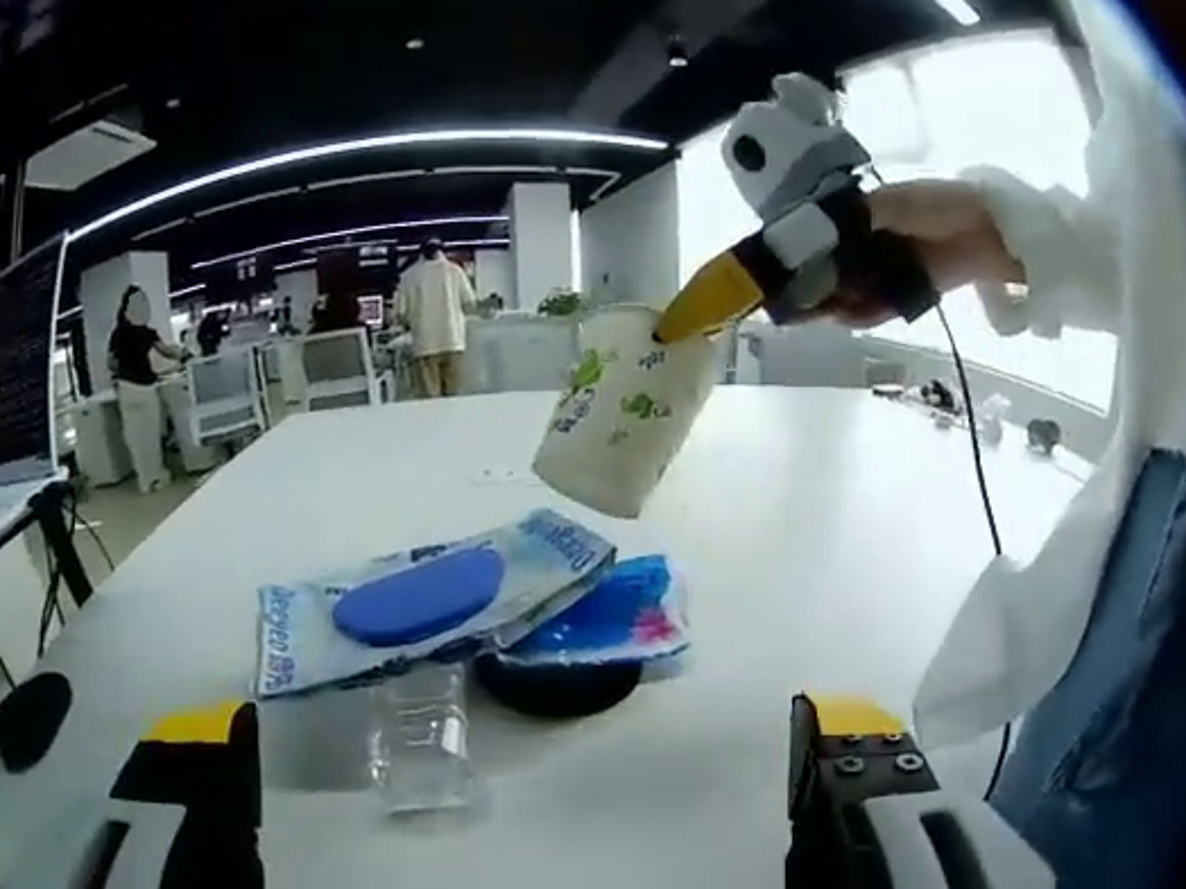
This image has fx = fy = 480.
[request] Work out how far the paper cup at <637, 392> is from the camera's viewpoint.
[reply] 190 millimeters
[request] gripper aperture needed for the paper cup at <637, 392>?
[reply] 54 millimeters
